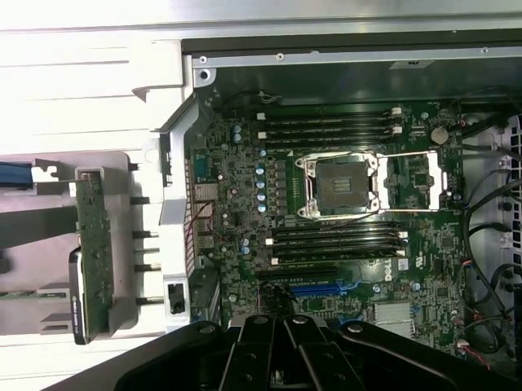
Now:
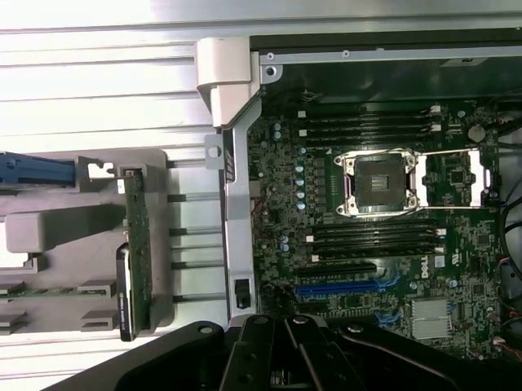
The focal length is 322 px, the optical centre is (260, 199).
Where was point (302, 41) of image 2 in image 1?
[234, 44]
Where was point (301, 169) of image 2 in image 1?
[261, 171]
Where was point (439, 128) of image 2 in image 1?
[400, 130]
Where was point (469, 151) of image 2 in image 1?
[428, 153]
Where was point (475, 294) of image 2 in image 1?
[439, 297]
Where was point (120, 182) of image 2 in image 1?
[71, 185]
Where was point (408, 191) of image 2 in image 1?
[370, 193]
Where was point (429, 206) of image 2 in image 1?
[391, 209]
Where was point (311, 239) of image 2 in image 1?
[270, 241]
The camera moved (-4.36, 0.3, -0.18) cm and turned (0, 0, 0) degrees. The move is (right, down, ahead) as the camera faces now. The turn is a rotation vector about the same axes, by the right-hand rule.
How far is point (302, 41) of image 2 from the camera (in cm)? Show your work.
Same point in image 1: (234, 44)
Lens distortion: small
With the camera's turn undone = (234, 44) rotated by (0, 0, 0) degrees = (234, 44)
Shift in x = 234 − 302 = -68 px
Pixels from centre = 234 − 260 = -26 px
Depth = (focal length × move right − pixels from centre × move ahead) / shift = (322 × (-4.36) − (-26) × (-0.18)) / (-68) = (-1403.92 − 4.68) / (-68) = -1408.6 / (-68) = 20.7 cm
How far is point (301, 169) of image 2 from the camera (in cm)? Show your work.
Same point in image 1: (261, 171)
Lens distortion: small
With the camera's turn undone = (261, 171) rotated by (0, 0, 0) degrees = (261, 171)
Shift in x = 261 − 301 = -40 px
Pixels from centre = 261 − 260 = 1 px
Depth = (focal length × move right − pixels from centre × move ahead) / shift = (322 × (-4.36) − 1 × (-0.18)) / (-40) = (-1403.92 − (-0.18)) / (-40) = -1403.74 / (-40) = 35.1 cm
